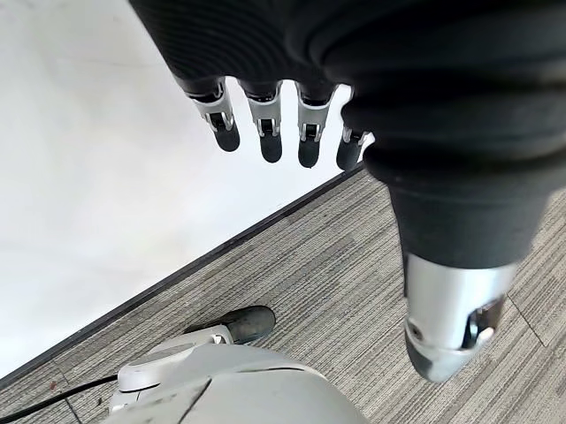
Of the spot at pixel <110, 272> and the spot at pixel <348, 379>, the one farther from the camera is the spot at pixel <348, 379>.
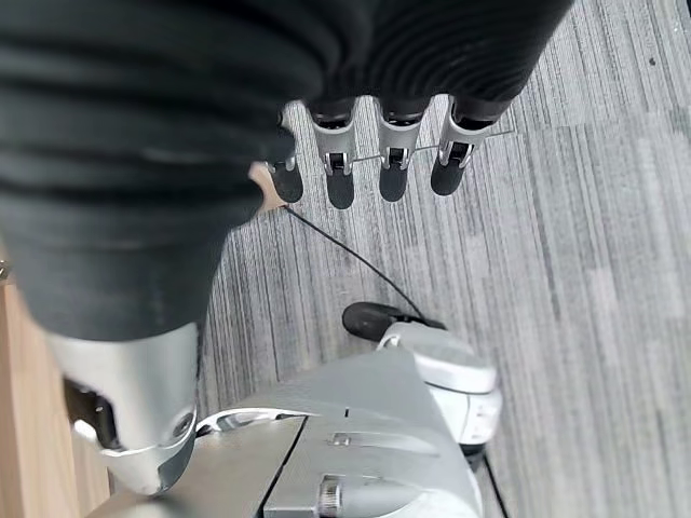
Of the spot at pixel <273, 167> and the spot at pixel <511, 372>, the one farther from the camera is the spot at pixel <511, 372>.
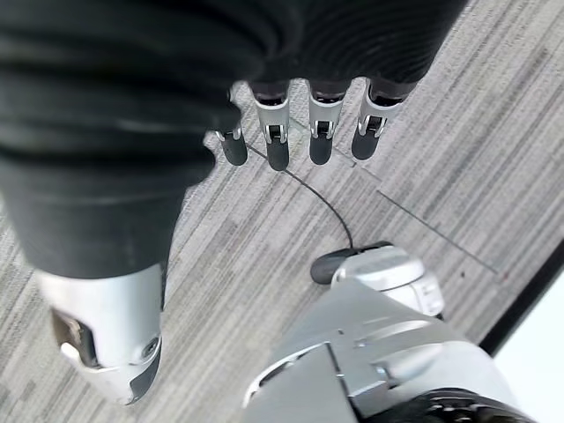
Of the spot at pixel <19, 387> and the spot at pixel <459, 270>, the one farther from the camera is the spot at pixel <19, 387>.
